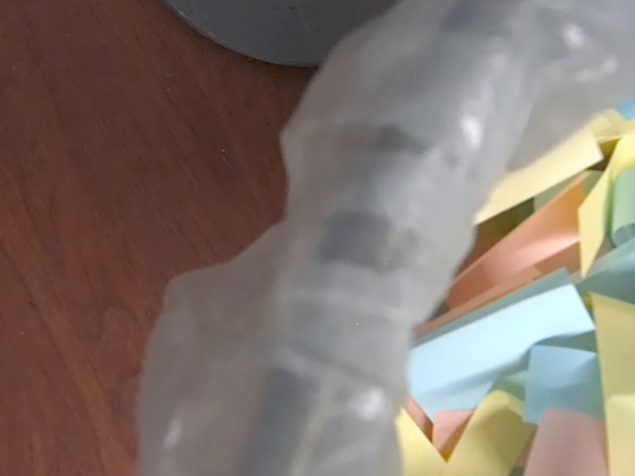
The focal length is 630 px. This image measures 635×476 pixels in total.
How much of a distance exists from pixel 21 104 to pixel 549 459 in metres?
0.271

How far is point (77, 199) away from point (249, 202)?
0.081m

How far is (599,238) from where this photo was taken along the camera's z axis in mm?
182

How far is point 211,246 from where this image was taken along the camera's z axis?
11.98 inches

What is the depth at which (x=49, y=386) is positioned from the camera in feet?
0.982

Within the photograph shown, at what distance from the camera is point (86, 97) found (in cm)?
30.5

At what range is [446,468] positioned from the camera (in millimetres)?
199

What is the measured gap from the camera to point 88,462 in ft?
0.980

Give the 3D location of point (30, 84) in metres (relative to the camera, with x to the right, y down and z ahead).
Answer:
(-0.136, -0.068, 0.304)

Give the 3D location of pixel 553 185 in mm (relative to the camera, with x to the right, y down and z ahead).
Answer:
(66, -14, 176)

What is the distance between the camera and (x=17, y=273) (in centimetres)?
30.1

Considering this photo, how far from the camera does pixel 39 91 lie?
30.4cm

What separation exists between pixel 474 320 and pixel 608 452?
0.043 meters

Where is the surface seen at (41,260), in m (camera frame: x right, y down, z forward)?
(-0.129, 0.010, 0.301)

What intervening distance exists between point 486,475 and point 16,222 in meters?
0.234

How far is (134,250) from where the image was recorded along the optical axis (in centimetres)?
30.3
